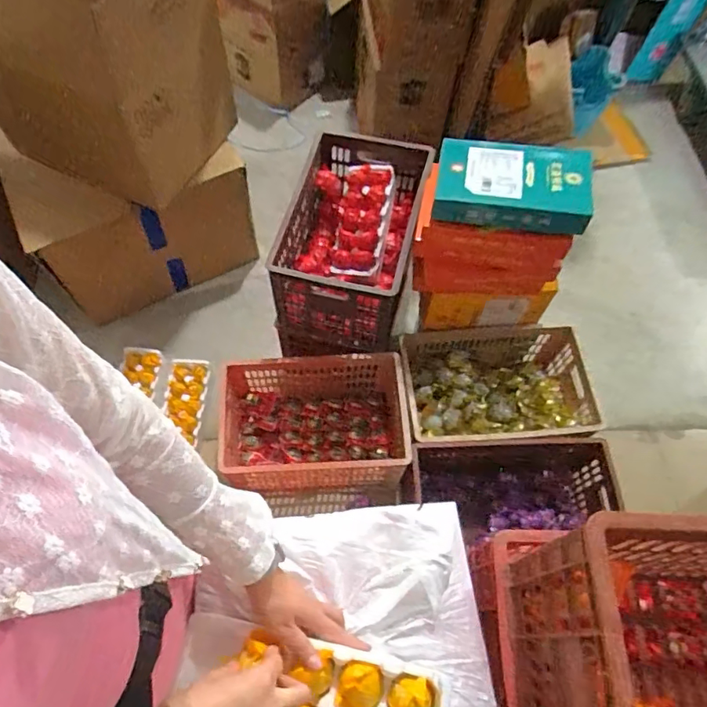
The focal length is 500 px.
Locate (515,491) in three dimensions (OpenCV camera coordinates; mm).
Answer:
(426, 378, 1345)

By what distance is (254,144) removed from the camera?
2.175 metres

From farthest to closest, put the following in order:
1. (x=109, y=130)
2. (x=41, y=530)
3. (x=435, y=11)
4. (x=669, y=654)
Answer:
1. (x=435, y=11)
2. (x=109, y=130)
3. (x=669, y=654)
4. (x=41, y=530)

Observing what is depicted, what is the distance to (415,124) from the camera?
7.345 feet

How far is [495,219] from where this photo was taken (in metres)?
1.098

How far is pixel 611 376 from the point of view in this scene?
1.650 meters

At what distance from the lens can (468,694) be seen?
537 mm

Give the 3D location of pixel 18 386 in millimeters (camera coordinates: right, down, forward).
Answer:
(-169, 17, 240)

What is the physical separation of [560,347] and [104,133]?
52.36 inches

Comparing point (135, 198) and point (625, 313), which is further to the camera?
point (625, 313)

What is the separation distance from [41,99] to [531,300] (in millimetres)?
1313

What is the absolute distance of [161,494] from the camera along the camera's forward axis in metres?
0.418

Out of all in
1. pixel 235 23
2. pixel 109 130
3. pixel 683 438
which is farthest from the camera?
pixel 235 23

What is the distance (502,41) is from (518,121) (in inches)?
15.05

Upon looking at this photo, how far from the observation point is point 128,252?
1.567m

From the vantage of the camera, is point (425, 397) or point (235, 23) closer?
point (425, 397)

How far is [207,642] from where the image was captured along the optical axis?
0.582 m

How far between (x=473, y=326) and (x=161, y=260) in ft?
3.158

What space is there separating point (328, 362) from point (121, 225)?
0.753 m

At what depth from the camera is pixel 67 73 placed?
4.069ft

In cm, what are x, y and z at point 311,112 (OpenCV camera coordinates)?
(-17.8, -91.4, 212.3)

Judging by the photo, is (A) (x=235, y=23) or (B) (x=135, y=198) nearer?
(B) (x=135, y=198)

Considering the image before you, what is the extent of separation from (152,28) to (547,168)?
89.0cm
